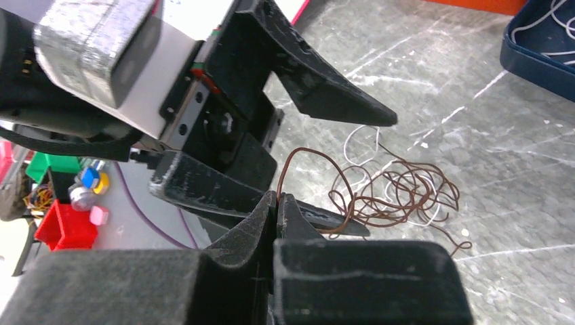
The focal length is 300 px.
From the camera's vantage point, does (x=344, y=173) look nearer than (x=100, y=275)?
No

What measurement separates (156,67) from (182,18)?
420 mm

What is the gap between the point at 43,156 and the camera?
85.3cm

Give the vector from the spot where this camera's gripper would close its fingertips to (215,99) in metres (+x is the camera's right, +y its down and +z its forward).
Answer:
(-0.037, -0.053, 0.014)

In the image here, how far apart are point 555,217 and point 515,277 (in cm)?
7.4

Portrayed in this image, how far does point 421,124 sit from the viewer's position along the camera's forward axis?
0.376m

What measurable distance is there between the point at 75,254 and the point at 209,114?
0.134m

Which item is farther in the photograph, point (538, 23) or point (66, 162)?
point (66, 162)

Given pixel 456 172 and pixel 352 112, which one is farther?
pixel 456 172

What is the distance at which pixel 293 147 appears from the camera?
0.474 meters

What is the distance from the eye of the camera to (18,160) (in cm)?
110.8

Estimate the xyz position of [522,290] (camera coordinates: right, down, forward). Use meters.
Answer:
(0.237, 0.134, 0.300)

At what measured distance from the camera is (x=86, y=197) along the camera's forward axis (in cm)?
80.0

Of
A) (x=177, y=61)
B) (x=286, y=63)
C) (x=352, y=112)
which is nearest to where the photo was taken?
(x=177, y=61)

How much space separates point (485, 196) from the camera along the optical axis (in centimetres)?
32.9

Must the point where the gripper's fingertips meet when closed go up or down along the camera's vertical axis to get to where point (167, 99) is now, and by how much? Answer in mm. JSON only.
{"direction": "up", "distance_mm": 48}

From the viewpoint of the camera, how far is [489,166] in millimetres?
331

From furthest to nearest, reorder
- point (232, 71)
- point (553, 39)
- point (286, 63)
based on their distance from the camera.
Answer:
point (553, 39) → point (286, 63) → point (232, 71)

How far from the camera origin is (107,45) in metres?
0.096

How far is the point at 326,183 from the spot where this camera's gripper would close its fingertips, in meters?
0.292

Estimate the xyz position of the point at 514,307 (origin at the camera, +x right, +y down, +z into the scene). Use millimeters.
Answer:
(230, 151, 301)

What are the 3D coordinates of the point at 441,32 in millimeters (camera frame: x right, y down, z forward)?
(193, -168, 380)

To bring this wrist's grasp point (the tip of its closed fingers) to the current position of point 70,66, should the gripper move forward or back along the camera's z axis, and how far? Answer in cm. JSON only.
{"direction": "back", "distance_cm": 5.0}

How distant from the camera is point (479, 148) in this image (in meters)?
0.339

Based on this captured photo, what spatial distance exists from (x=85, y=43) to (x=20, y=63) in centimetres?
7.5

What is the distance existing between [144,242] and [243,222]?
66.0 cm

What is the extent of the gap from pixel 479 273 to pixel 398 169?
146 millimetres
